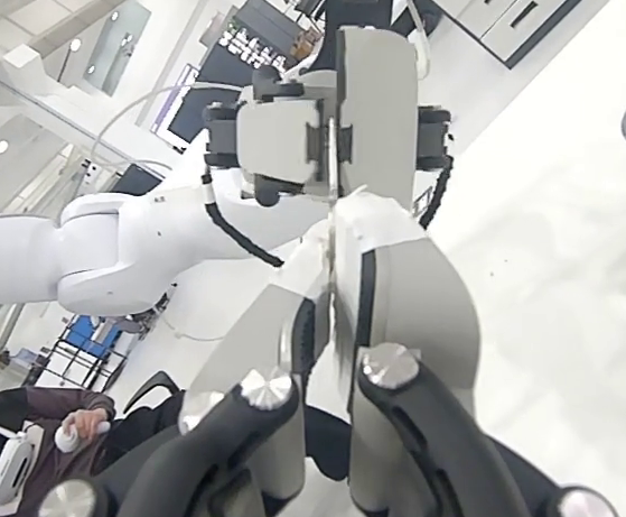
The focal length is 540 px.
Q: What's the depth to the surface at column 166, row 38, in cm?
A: 528.1
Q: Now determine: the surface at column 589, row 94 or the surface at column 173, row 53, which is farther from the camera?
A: surface at column 173, row 53
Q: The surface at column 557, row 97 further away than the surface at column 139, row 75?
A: nope
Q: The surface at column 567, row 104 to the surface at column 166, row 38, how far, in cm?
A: 553.3
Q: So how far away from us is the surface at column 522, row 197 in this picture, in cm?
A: 43.3
